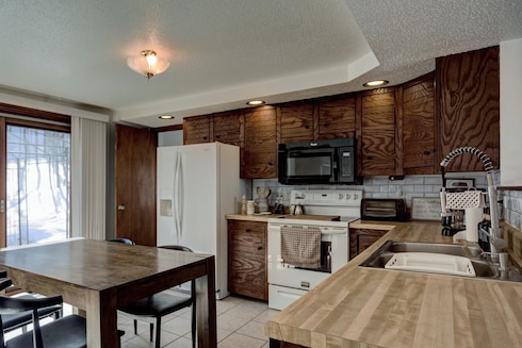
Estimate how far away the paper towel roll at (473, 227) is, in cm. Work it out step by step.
Endpoints: (474, 208), (474, 242)
Real size ≈ 19.5 cm
Apparent size = 242 - 208 = 34 px
Focal length ≈ 330 px
Depth = focal length × real size / apparent size = 330 × 19.5 / 34 = 189.3 cm
